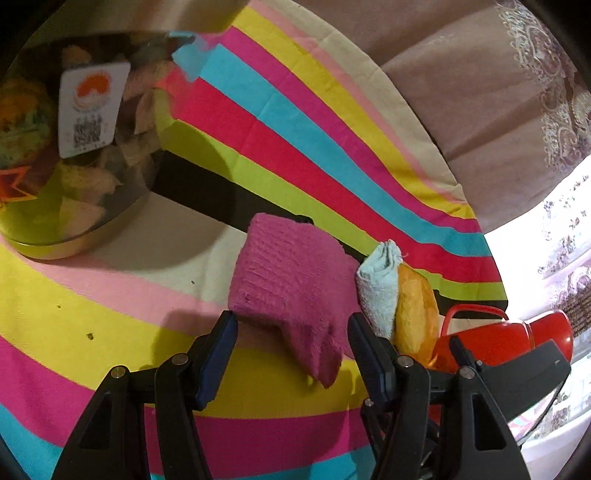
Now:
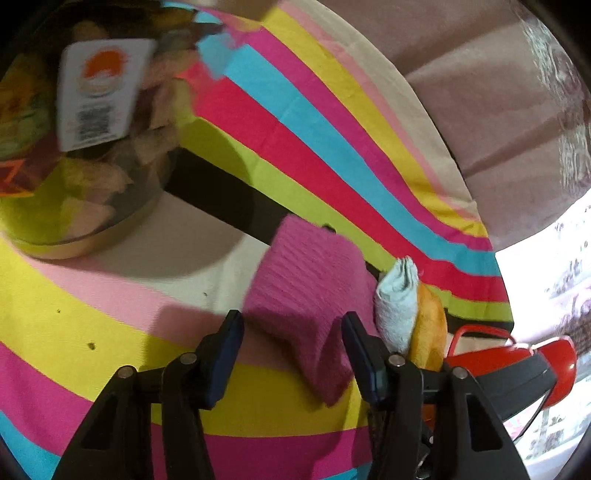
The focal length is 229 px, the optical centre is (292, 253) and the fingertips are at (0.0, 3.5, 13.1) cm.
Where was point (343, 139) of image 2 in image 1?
[322, 131]
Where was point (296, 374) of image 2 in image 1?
[286, 357]
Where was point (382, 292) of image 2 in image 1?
[362, 273]
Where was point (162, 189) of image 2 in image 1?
[148, 189]
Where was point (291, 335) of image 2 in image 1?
[279, 320]
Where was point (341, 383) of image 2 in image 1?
[333, 365]
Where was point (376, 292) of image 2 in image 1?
[357, 273]
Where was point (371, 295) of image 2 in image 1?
[352, 277]
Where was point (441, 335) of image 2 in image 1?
[429, 314]
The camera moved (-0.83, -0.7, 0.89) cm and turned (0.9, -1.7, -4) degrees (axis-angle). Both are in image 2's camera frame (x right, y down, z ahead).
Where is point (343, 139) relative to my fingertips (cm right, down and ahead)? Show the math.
In image 1: (322, 131)
Lens distortion: too large to triangulate
Depth by eye ≈ 29.0 cm
Right of the camera ≈ 7.2 cm
Down from the camera ≈ -16.2 cm
From the fingertips = (right, down, depth) - fingertips = (7.2, -16.2, 29.0) - (0.0, 3.5, 13.1) = (7.2, -19.7, 15.9) cm
Between the fingers? no
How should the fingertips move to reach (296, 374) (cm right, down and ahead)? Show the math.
In image 1: (286, 357)
Lens distortion: too large to triangulate
Depth by eye ≈ 13.2 cm
Right of the camera ≈ 0.3 cm
Down from the camera ≈ 7.8 cm
From the fingertips = (right, down, depth) - fingertips = (0.3, 7.8, 13.2) - (0.0, 3.5, 13.1) = (0.3, 4.3, 0.1) cm
Between the fingers? no
